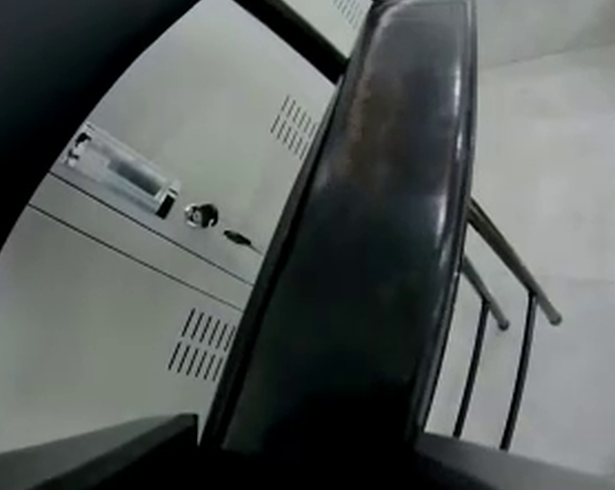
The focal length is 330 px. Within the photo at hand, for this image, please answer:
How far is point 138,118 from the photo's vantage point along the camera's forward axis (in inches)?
10.94

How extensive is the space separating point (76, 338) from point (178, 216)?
147 millimetres

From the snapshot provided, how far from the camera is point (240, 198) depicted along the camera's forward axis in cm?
36.2

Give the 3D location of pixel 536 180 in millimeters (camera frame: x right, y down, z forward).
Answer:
(618, -174, 819)

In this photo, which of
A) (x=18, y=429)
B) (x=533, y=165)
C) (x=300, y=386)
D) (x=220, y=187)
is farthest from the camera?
(x=533, y=165)

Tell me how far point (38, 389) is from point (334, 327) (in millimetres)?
279

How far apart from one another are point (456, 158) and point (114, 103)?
29.2 centimetres

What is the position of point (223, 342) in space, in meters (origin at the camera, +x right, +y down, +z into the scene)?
(-0.091, 0.107, 0.346)

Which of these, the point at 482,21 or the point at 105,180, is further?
the point at 482,21

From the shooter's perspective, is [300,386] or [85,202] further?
[85,202]

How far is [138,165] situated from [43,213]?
9.5cm

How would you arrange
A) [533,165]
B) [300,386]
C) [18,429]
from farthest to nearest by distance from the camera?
[533,165] → [18,429] → [300,386]

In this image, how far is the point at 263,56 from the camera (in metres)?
0.383

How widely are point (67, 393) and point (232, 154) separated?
0.287 m

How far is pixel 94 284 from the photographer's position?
0.824 feet

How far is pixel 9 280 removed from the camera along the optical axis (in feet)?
0.660

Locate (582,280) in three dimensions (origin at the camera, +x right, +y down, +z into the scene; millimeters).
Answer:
(612, 74, 640)

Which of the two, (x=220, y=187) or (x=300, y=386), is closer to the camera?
(x=300, y=386)

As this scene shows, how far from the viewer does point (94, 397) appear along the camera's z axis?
0.807 feet

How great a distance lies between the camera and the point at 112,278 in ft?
0.861

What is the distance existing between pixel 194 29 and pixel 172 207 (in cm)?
19.9

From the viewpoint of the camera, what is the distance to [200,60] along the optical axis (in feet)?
1.057

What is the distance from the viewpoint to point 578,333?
1.980 feet
